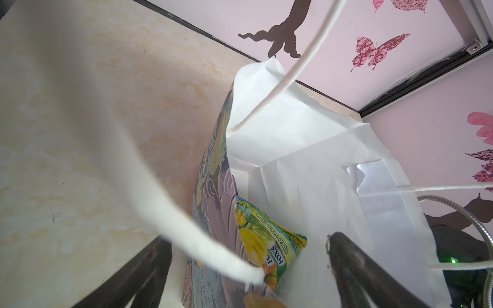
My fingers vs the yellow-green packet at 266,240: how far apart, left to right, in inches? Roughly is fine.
right by 1 in
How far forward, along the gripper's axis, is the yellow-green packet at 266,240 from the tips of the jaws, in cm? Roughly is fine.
10 cm
